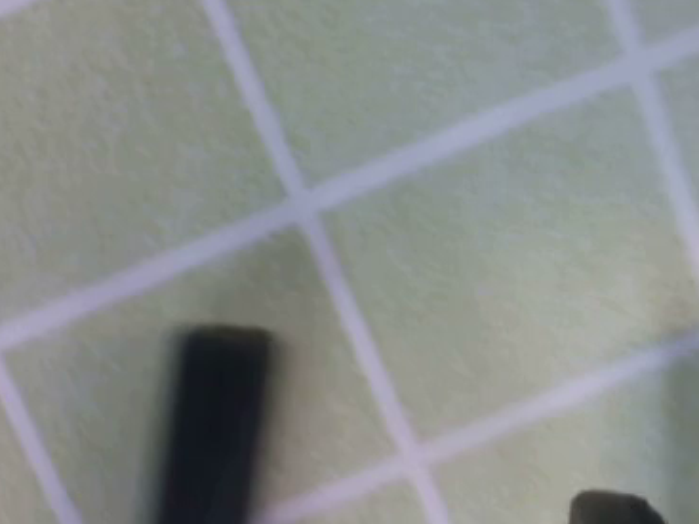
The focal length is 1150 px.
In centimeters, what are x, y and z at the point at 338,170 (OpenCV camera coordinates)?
(-0.2, -1.2, 15.8)

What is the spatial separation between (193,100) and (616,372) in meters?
0.069

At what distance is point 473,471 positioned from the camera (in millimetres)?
163

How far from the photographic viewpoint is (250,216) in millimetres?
159

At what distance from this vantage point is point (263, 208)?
15.9 cm

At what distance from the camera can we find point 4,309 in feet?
0.528

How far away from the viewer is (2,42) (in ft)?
0.514

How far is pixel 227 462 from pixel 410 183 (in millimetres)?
45

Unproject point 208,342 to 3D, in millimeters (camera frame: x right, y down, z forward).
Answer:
(-19, 11, 159)

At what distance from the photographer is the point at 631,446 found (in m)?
0.162

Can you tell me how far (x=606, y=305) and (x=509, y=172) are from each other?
0.076 ft

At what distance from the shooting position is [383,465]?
0.163 metres

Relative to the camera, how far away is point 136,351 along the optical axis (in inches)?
6.36

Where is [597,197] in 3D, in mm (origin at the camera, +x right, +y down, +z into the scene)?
(34, -9, 159)

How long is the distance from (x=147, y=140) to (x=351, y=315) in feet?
0.120

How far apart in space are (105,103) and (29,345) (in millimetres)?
35

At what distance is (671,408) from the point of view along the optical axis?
0.529 ft

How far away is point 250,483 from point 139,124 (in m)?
0.051
